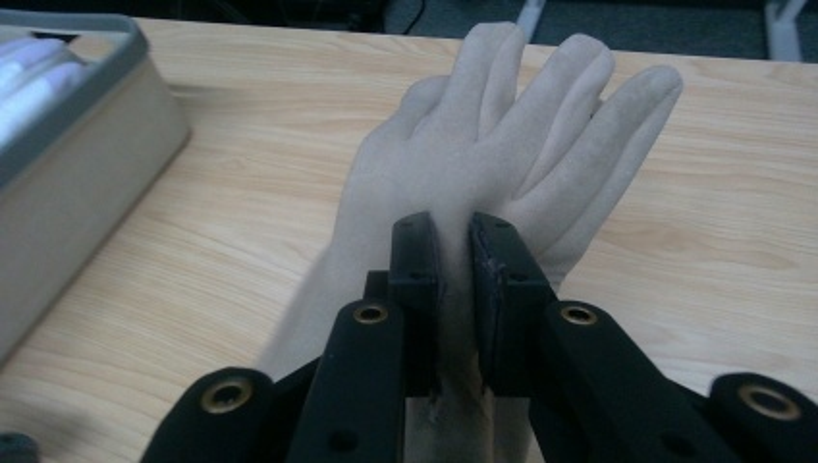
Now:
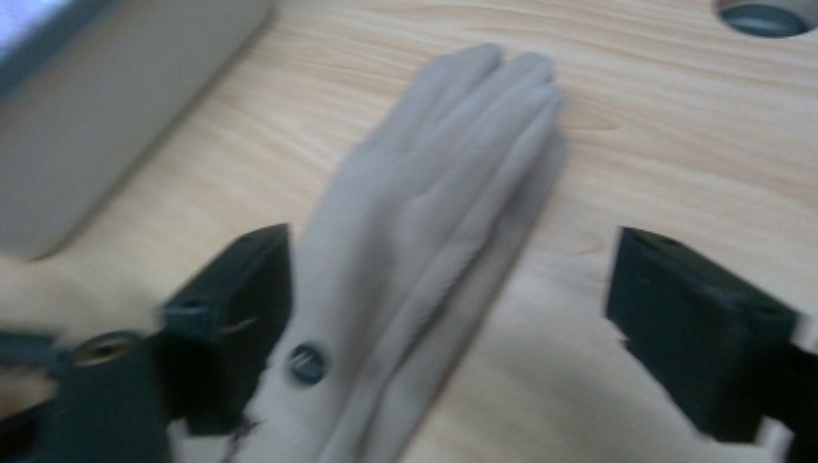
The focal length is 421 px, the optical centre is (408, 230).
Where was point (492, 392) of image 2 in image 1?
hidden
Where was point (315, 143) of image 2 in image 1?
[251, 247]
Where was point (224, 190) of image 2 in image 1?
[166, 301]
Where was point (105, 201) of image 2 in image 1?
[26, 333]
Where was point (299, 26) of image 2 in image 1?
[218, 143]
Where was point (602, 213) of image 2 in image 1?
hidden
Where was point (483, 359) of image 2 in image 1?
hidden
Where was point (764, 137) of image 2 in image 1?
hidden
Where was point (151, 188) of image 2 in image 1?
[82, 311]
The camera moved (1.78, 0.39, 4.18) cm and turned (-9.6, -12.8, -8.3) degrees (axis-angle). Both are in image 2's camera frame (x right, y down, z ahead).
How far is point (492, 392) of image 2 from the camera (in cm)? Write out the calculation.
Match in image 1: hidden, so can't triangulate
Depth ≈ 16.0 cm
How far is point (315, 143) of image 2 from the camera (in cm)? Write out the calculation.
Match in image 1: (251, 247)
Lens distortion: small
With the camera's turn undone = (251, 247) rotated by (9.6, 12.8, 8.3) degrees = (354, 162)
Disparity in x = 354 - 315 = 39 px
Pixels from centre = 354 - 408 = -54 px
Depth = (focal length * move right - pixels from centre * move ahead) / disparity = (421 * 1.78 - (-54) * 4.18) / 39 = (749.38 - (-225.72)) / 39 = 975.1 / 39 = 25.0 cm
